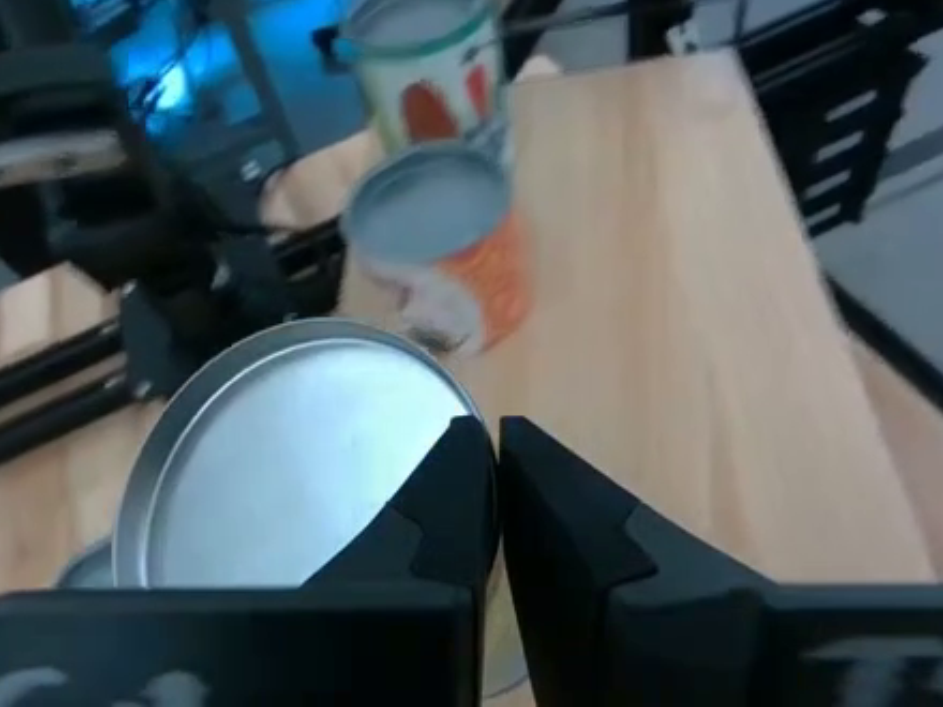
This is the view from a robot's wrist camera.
**Please work out how wide the can seen at <431, 228> is. A rough figure will do.**
0.05 meters

**how long is the can seen at <431, 228>
A rough figure will do.**
0.08 meters

**Work out how far the can seen at <431, 228> is from the camera's viewpoint. A rough figure will do.**
0.24 meters

